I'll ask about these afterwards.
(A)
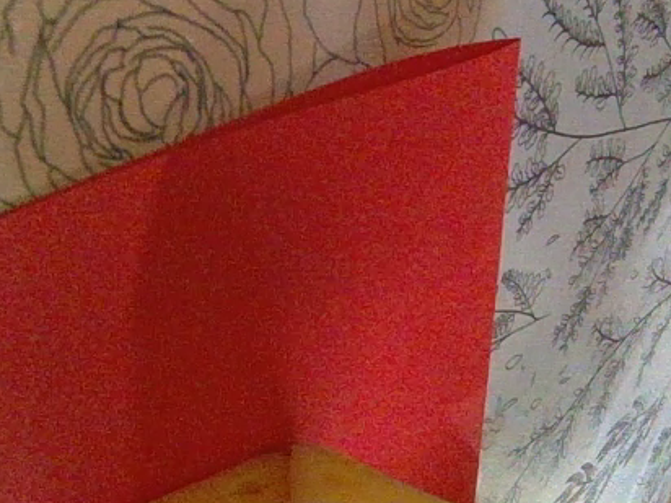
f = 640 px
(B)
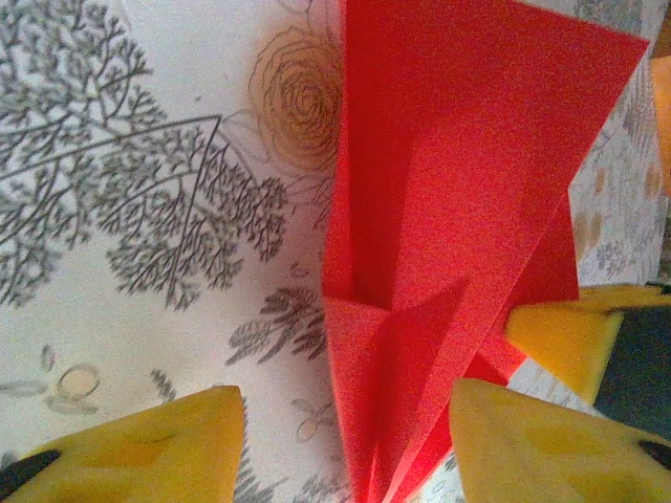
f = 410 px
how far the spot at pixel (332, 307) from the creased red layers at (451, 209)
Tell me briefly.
They're about 46mm apart.

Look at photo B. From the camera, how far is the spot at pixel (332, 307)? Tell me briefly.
Close to 124mm.

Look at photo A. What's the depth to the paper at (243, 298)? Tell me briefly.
That's 73mm.

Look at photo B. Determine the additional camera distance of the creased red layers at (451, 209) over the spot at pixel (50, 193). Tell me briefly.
My estimate is 40mm.

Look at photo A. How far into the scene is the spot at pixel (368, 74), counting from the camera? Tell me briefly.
About 80mm.

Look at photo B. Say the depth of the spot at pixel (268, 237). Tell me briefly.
It's about 115mm away.

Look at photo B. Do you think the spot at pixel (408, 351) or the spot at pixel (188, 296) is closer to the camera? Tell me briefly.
The spot at pixel (188, 296) is nearer the lens.

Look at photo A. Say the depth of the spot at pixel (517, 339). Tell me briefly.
It's about 138mm away.

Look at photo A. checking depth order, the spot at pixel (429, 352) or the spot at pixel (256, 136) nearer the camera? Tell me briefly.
The spot at pixel (256, 136) is nearer the lens.

